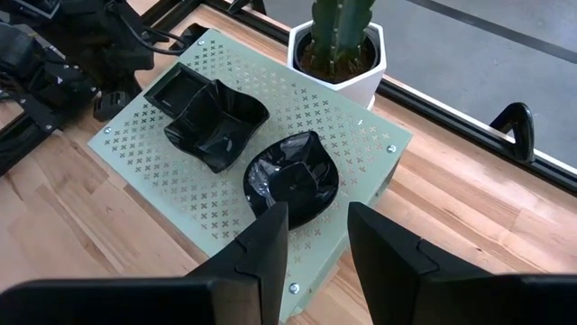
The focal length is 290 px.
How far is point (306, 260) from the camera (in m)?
0.272
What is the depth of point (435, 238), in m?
0.407
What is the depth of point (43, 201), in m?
0.509
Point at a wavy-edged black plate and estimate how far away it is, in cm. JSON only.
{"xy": [291, 174], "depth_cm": 28.3}
